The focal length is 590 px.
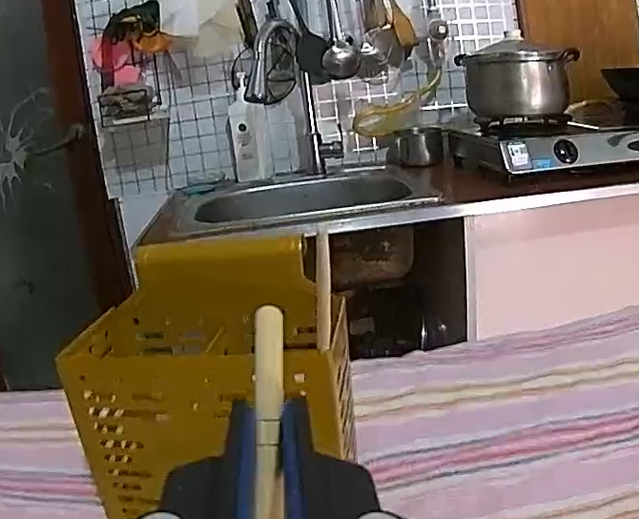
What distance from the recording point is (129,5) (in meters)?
1.400

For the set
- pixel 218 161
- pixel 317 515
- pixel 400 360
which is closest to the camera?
pixel 317 515

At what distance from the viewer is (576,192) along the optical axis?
3.447ft

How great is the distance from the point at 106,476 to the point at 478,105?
1156mm

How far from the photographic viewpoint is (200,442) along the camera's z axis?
29.1 centimetres

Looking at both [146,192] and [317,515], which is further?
[146,192]

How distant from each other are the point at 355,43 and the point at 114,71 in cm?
62.8

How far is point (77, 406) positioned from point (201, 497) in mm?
241

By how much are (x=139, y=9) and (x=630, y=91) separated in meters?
1.248

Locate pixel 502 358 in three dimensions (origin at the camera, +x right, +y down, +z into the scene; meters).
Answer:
(0.154, 0.082, 0.471)

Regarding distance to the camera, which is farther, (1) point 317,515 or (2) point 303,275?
(2) point 303,275

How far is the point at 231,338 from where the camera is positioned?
1.162 ft

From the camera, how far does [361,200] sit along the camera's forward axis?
3.915 feet

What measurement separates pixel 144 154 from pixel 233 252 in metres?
1.289

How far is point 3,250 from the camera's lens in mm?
1590

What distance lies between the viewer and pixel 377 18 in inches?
55.94

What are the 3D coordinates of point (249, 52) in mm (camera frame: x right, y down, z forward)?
(-173, -529, 1433)

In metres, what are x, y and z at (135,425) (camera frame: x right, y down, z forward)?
(-0.097, 0.089, 0.294)

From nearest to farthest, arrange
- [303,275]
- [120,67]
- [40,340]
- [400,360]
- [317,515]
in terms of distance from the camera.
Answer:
[317,515] → [303,275] → [400,360] → [120,67] → [40,340]

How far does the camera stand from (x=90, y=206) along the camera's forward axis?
5.135ft

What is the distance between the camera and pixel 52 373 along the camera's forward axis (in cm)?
172.3

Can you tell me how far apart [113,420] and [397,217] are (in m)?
0.805
